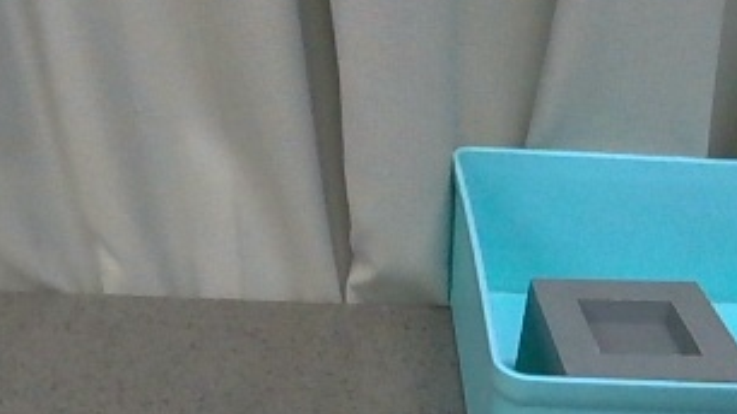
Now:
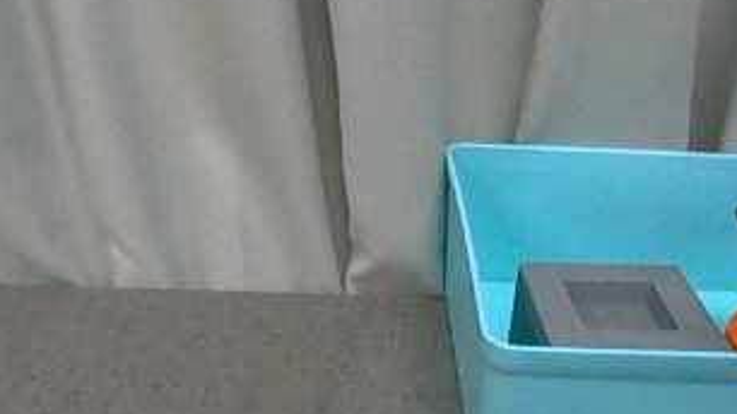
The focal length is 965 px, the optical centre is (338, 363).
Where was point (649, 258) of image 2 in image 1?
[667, 273]
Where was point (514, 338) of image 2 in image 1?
[524, 359]
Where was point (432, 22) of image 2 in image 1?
[440, 21]
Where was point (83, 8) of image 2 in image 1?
[69, 2]
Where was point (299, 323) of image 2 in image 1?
[297, 335]
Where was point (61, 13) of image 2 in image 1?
[46, 7]
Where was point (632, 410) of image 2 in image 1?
out of view
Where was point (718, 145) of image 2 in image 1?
out of view
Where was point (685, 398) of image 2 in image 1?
out of view
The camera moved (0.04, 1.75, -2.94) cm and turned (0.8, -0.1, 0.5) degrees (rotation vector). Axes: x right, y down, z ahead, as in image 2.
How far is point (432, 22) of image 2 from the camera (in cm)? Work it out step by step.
In image 1: (440, 21)
Lens distortion: small
Corrected for the turn = (440, 21) rotated by (-0.8, 0.1, -0.5) degrees = (438, 35)
Shift in y = 35 - 22 = 13 px
Pixels from centre = 35 - 363 = -328 px
Depth = (focal length * move down - pixels from centre * move ahead) / shift = (965 * 1.75 - (-328) * (-2.94)) / 13 = (1688.75 - 964.32) / 13 = 724.43 / 13 = 55.7 cm
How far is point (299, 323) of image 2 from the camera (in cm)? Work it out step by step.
In image 1: (297, 335)
Lens distortion: small
Corrected for the turn = (297, 335) rotated by (-0.8, 0.1, -0.5) degrees = (299, 349)
Shift in y = 349 - 323 = 26 px
Pixels from centre = 349 - 363 = -14 px
Depth = (focal length * move down - pixels from centre * move ahead) / shift = (965 * 1.75 - (-14) * (-2.94)) / 26 = (1688.75 - 41.16) / 26 = 1647.59 / 26 = 63.4 cm
